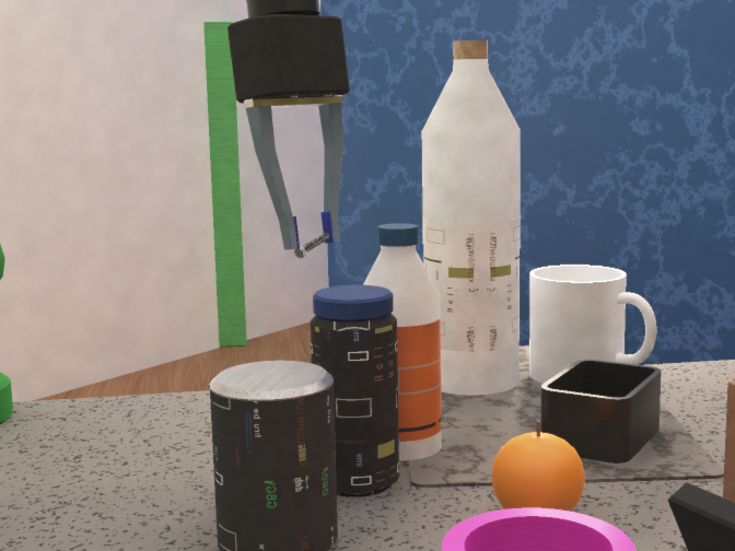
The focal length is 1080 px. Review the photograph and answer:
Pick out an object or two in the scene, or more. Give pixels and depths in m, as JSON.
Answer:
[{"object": "can", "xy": [275, 457], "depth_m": 0.624}, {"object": "jar", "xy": [360, 383], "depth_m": 0.725}, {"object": "bottle", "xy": [474, 226], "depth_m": 0.935}, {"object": "tray", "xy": [603, 417], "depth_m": 0.786}]

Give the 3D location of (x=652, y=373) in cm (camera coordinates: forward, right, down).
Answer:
(85.8, 22.8, 7.8)

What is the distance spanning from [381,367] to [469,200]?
0.251 m

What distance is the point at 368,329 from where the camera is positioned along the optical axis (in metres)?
0.719

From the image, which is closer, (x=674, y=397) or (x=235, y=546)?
(x=235, y=546)

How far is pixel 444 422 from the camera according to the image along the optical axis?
0.890m

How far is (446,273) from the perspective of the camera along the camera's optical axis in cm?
95.0

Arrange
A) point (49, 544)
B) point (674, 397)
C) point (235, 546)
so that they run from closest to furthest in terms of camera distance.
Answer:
1. point (235, 546)
2. point (49, 544)
3. point (674, 397)

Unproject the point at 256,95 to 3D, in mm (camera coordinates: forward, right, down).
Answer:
(789, -81, -131)

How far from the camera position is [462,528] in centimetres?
57.6

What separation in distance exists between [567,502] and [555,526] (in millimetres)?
92

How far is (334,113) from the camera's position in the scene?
841 mm

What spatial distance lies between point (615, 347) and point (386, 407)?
32.3 centimetres

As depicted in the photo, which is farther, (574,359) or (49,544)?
(574,359)

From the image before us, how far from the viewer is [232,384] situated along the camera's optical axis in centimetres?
63.5

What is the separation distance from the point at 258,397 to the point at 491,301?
37.6 centimetres

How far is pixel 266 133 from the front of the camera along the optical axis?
79.5 cm

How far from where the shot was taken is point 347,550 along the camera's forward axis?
2.177ft
